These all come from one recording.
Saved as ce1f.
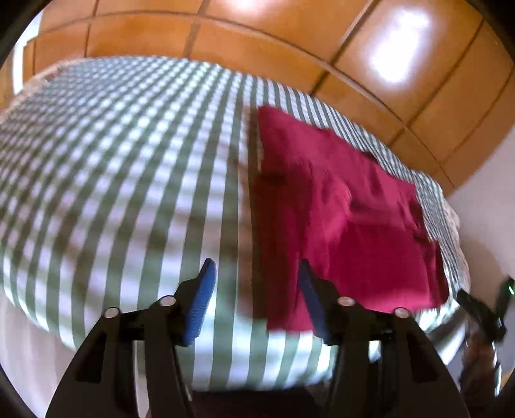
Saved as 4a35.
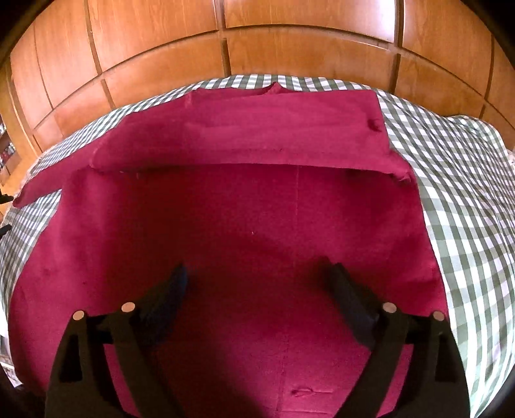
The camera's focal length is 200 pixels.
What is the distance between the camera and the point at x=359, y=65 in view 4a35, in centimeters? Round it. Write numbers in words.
thirty-one centimetres
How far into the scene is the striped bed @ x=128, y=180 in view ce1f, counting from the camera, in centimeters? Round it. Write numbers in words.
sixteen centimetres
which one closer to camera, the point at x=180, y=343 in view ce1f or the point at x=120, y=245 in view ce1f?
the point at x=180, y=343 in view ce1f
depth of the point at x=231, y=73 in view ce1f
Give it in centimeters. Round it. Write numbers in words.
forty centimetres
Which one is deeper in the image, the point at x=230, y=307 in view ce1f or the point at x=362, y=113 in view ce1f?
the point at x=362, y=113 in view ce1f
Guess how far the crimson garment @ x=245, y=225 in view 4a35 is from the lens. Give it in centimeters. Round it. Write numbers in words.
thirteen centimetres
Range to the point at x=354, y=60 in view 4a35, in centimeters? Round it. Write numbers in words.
thirty-one centimetres
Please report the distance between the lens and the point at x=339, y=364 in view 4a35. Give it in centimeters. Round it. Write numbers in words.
seven centimetres
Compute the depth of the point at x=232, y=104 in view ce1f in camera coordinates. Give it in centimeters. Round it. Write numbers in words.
thirty-two centimetres
